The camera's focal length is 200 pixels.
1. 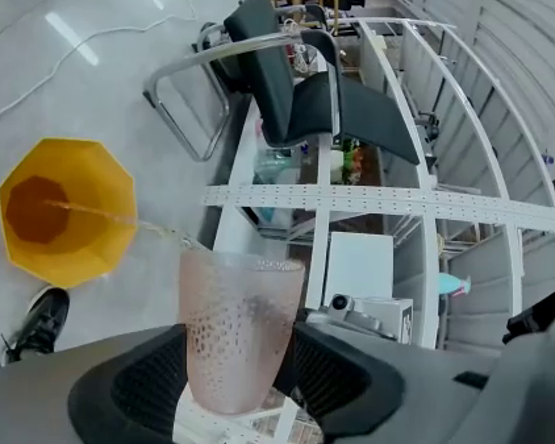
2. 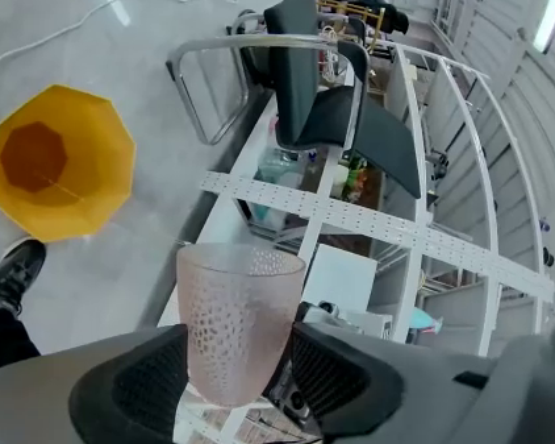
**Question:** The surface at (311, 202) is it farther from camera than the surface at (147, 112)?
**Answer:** yes

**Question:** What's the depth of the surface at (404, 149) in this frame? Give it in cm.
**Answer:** 82.9

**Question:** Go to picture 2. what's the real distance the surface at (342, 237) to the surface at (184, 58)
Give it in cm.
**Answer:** 140.0

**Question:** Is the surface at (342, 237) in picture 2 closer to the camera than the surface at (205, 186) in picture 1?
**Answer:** no

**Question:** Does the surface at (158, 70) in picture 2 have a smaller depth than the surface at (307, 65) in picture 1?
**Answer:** yes

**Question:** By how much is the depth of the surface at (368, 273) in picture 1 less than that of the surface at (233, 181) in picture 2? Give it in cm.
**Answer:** 18.8

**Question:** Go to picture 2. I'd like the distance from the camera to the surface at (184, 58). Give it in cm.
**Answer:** 59.5

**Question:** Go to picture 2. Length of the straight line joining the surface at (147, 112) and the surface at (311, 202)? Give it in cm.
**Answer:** 71.4

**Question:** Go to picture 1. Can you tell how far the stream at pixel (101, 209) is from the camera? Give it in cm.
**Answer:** 31.9

